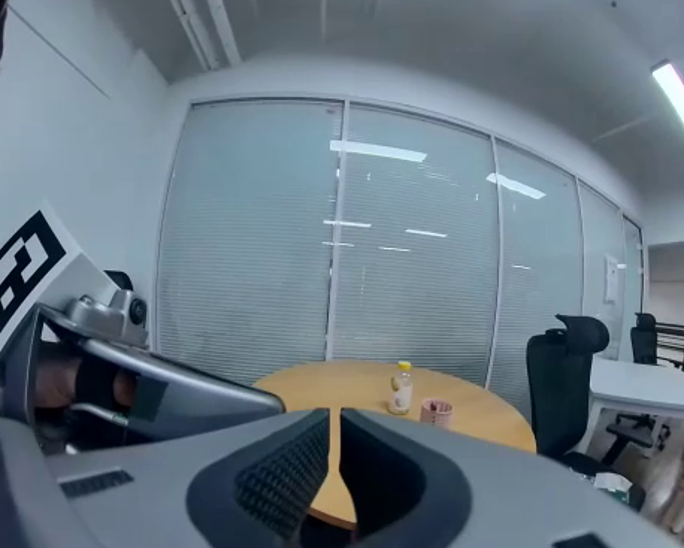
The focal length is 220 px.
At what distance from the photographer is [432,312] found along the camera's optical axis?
4.332 feet

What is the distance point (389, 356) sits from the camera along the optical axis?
127.9 centimetres

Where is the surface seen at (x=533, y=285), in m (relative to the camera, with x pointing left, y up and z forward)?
(-1.430, -0.061, 1.403)

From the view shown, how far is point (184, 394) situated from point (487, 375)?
1.762 metres

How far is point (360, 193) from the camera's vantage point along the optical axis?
133.5 centimetres

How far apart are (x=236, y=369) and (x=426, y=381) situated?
1.057m

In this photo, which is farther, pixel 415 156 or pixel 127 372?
pixel 415 156

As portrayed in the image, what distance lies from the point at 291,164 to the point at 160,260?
1022mm

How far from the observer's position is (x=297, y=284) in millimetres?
1261

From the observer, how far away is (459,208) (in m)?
1.388

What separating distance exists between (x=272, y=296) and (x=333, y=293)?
351 mm

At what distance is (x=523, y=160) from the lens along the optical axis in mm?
1486

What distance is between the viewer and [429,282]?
1332 millimetres

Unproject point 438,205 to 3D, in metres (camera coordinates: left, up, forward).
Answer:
(-0.616, 0.446, 1.376)

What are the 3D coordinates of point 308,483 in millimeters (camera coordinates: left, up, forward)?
(13, -85, 70)

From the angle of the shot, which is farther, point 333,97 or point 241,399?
point 333,97

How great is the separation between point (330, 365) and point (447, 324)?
766 mm

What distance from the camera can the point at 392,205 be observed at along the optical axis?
1.348 metres

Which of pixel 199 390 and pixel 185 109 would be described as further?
pixel 185 109

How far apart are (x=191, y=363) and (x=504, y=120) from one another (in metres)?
2.982

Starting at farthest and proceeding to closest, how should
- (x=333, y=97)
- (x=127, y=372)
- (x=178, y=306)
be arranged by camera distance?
(x=333, y=97), (x=178, y=306), (x=127, y=372)

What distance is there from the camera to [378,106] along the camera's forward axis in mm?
1393

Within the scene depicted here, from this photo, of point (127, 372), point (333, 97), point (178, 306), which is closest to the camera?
point (127, 372)
